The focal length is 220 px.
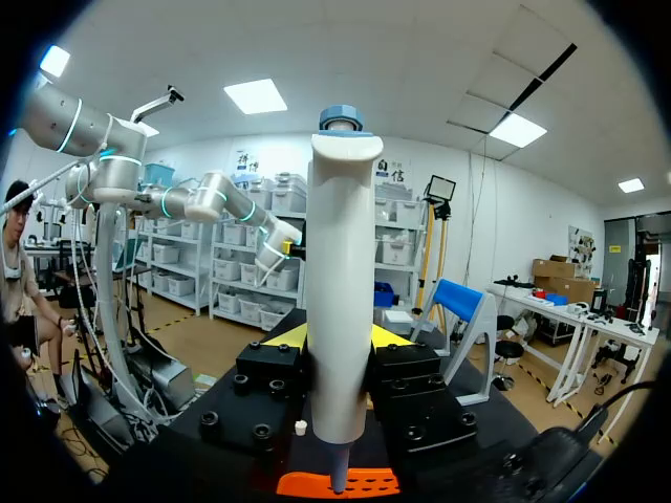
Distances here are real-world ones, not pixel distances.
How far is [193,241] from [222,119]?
1.71 metres

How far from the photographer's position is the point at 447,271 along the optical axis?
259.6cm

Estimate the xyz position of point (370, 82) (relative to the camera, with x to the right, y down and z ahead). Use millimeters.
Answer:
(287, -1534, 1663)

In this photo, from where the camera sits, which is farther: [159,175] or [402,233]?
[159,175]

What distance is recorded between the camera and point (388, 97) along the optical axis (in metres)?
1.87

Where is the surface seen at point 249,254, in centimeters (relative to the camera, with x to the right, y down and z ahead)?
(-121.9, 12.3, 278.9)

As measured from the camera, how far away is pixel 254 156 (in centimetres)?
286.1

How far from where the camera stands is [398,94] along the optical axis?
1781 mm

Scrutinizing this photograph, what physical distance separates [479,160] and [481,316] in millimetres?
3159

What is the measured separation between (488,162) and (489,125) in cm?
90.1

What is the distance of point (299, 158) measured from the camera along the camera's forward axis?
2.81m

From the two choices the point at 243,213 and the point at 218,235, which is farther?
the point at 218,235

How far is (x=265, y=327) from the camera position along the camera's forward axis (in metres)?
2.14

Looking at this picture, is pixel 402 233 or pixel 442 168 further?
pixel 442 168

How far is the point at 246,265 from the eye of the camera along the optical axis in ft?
7.55

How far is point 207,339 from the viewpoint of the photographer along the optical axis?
1.81 meters

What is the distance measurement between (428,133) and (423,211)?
114.2cm

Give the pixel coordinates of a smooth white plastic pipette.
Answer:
(341, 294)
